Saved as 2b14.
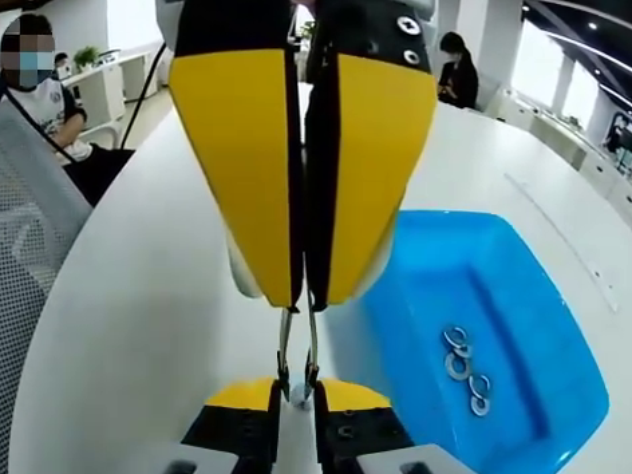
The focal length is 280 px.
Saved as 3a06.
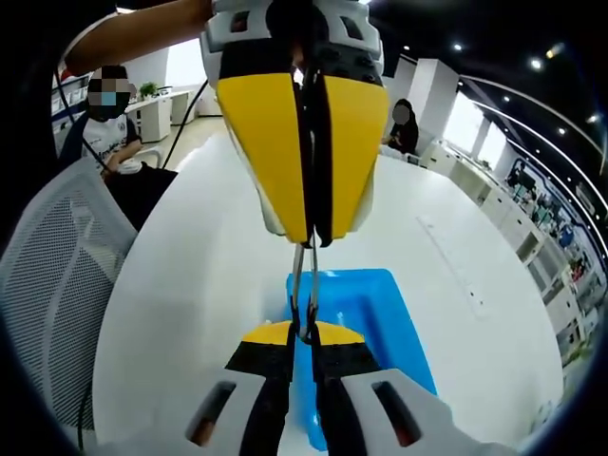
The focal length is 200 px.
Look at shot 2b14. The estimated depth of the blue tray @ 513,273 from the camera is 17 cm.
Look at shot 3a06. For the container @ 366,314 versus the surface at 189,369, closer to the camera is the surface at 189,369.
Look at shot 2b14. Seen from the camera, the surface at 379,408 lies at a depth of 8 cm.
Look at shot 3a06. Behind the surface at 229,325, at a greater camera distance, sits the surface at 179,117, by 265 cm.
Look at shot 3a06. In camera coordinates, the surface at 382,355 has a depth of 18 cm.
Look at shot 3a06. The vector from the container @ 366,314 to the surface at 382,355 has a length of 6 cm.
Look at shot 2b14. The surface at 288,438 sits 11 cm from the camera.
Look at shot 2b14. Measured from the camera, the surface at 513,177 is 40 cm away.
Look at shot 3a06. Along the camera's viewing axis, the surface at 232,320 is 19 cm out.
